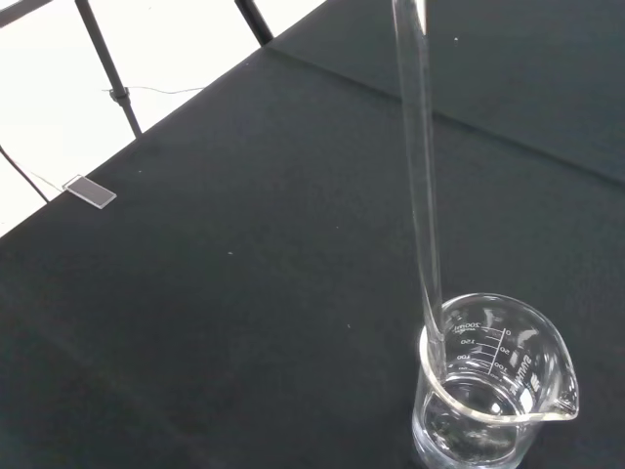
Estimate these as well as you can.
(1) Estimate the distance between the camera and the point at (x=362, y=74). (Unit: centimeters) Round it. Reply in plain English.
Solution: Depth: 60 centimeters.
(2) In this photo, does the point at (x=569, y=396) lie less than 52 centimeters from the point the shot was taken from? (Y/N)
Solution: Y
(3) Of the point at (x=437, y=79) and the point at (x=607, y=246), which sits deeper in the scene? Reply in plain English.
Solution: The point at (x=437, y=79) is the farther one.
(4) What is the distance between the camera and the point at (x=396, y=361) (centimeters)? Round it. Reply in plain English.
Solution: Somewhere near 39 centimeters.
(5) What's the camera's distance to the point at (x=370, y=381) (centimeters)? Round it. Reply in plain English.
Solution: It's roughly 38 centimeters from the lens.
